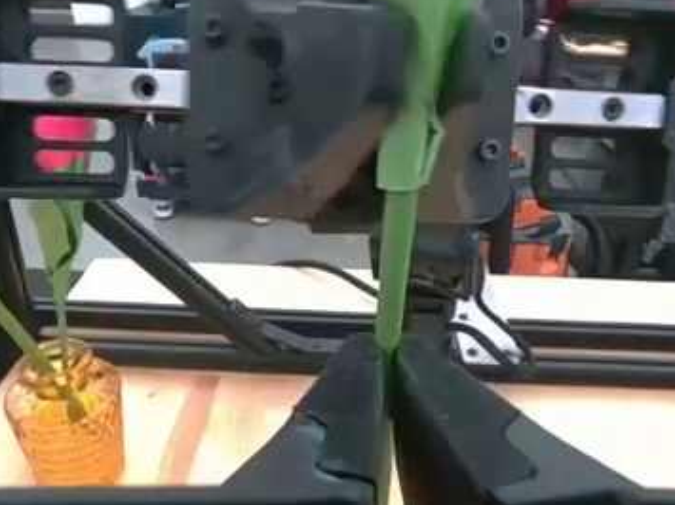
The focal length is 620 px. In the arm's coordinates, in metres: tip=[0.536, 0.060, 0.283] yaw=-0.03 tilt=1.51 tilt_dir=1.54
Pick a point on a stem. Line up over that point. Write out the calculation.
Stem: at (396, 270)
Going straight down, the gripper lands at: (390, 358)
Offset right in the image ≈ 0.000 m
Offset up in the image ≈ -0.003 m
Image right, in the arm's axes = (cos(yaw), sin(yaw)) = (cos(-0.03), sin(-0.03)) = (1.000, -0.030)
Image up, in the arm's axes = (-sin(yaw), cos(yaw)) = (0.030, 1.000)
Move = offset right × image right + offset up × image up = 0.000 × (1.000, -0.030) + (-0.003) × (0.030, 1.000) = (0.000, -0.003) m
New position = tip + move = (0.536, 0.060) + (0.000, -0.003) = (0.536, 0.057) m
Distance to move = √(0.000² + (-0.003)²) = 0.003 m
Lined up before moving (within 0.02 m)? 0.003 < 0.02, so yes
